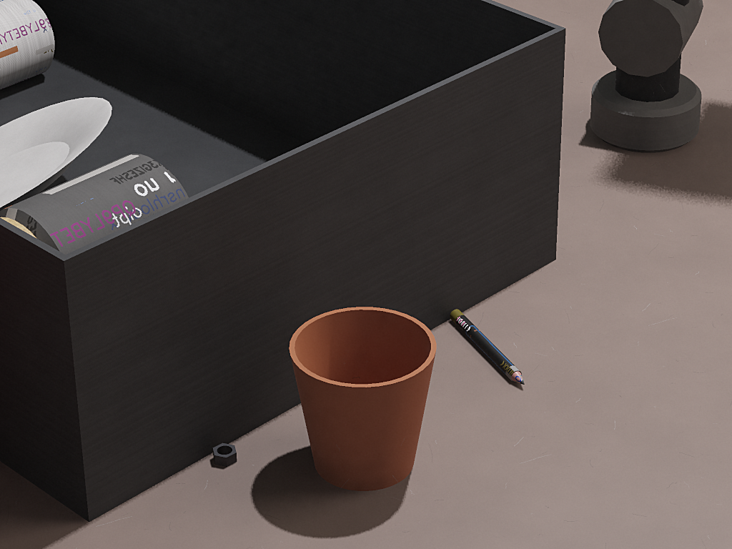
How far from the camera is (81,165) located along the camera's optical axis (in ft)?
5.060

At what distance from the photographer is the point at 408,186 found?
128.3 centimetres

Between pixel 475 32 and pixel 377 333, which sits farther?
pixel 475 32

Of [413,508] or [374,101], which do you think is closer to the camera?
[413,508]

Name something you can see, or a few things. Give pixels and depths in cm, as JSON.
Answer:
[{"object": "nut", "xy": [224, 454], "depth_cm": 122.8}, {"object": "pen", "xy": [487, 347], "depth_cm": 132.3}]

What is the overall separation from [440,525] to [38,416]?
23.2 centimetres

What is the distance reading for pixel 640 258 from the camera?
4.685 ft

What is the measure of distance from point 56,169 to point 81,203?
0.303 ft

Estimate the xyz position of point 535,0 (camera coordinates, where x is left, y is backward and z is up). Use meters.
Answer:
(-0.143, -1.795, 0.232)

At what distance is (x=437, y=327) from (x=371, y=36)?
233 millimetres

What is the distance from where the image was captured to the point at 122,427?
1178 millimetres

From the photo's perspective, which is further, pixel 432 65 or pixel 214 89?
pixel 214 89

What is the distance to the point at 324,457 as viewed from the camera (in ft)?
3.951

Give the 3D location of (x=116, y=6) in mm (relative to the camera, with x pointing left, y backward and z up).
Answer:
(197, -1676, 212)

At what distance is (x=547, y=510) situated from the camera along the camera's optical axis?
1.192 m

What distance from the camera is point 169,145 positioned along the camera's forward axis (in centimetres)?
156.8

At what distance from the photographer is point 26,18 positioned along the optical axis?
5.335ft

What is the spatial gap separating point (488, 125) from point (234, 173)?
27.3 cm
